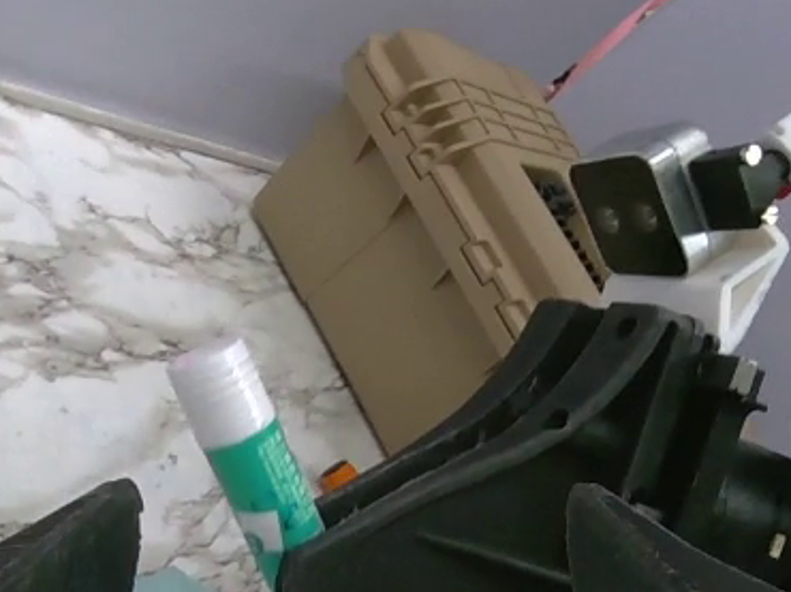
Input: Ignore everything else; how wide is the glue stick?
Output: Roughly 1.8 centimetres.
Input: Looking at this photo, what's the depth of the glue stick?
Output: Roughly 19.2 centimetres.
Input: Compute the real length of the glue stick.
Output: Roughly 5.3 centimetres.
